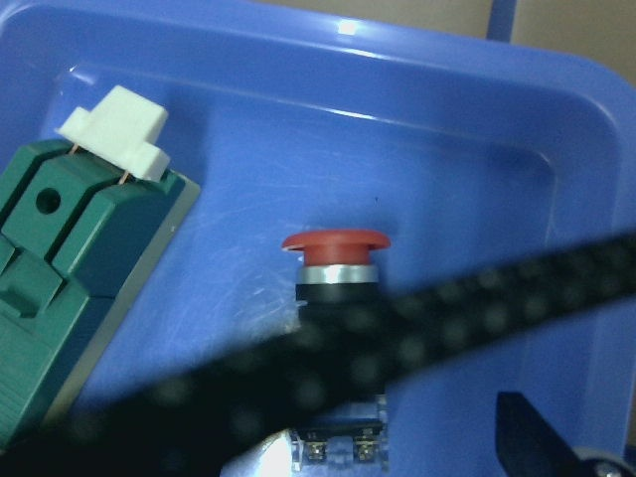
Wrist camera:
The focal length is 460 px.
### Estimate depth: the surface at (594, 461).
Approximately 105 mm

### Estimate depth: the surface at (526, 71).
Approximately 156 mm

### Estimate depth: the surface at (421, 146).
Approximately 183 mm

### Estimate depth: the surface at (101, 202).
Approximately 145 mm

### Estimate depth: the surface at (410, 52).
Approximately 161 mm

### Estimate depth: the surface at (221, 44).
Approximately 175 mm

